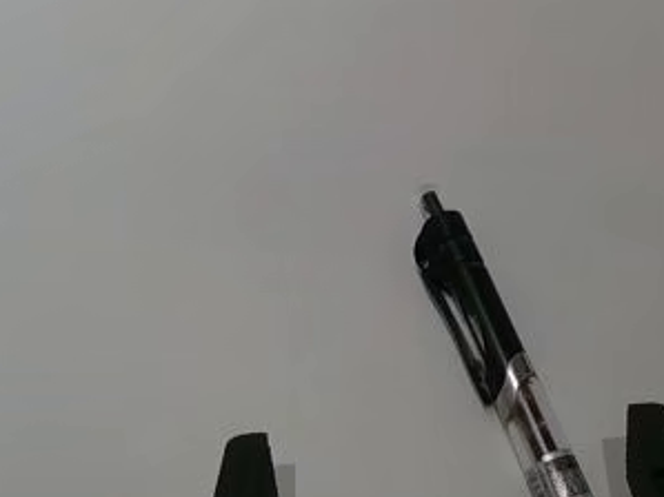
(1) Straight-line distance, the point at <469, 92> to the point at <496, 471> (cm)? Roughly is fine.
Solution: 11
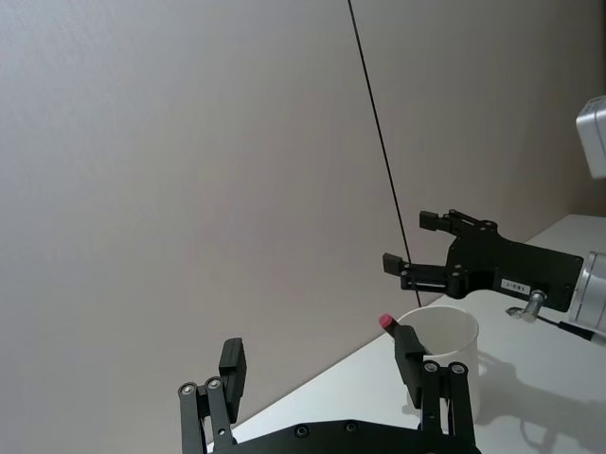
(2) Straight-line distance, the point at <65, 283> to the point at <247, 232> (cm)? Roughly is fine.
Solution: 20
